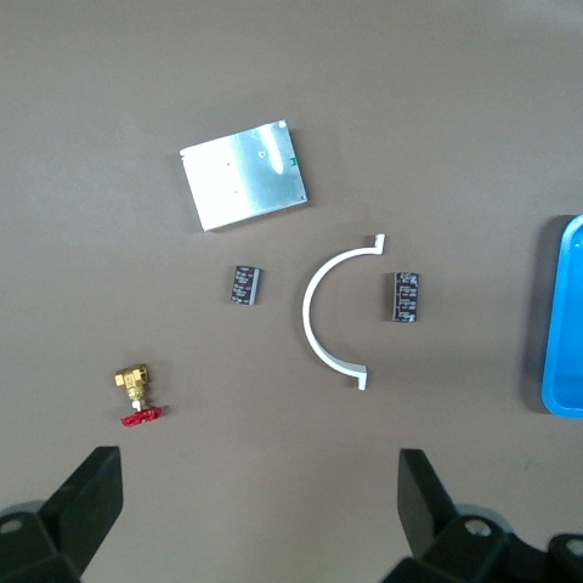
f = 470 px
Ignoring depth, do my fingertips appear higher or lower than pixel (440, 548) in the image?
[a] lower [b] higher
b
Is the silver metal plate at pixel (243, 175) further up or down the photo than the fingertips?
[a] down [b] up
b
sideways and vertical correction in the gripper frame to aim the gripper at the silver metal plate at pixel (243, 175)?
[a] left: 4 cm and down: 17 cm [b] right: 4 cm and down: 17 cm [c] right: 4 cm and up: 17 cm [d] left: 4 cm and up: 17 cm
d
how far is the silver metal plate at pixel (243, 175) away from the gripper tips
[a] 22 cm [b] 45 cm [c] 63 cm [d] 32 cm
b
